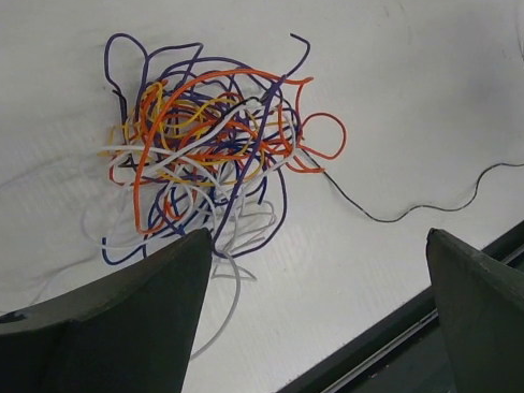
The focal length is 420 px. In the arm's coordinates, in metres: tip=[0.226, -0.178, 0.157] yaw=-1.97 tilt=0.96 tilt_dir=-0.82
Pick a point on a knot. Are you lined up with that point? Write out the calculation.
Knot: at (204, 144)
Spot straight below the gripper: (215, 209)
Error right in the picture ≈ -0.009 m
Error up in the picture ≈ 0.040 m
Picture right, in the arm's axes = (cos(yaw), sin(yaw)) = (cos(-1.97), sin(-1.97)) = (-0.389, -0.921)
Picture up, in the arm's axes = (-sin(yaw), cos(yaw)) = (0.921, -0.389)
Move = error right × picture right + error up × picture up = -0.009 × (-0.389, -0.921) + 0.040 × (0.921, -0.389) = (0.040, -0.007) m
Goal = tip + move = (0.226, -0.178) + (0.040, -0.007) = (0.266, -0.185) m
Distance to move = √(0.040² + (-0.007)²) = 0.041 m
Lined up (within 0.02 m)? 0.041 ≥ 0.02, so no
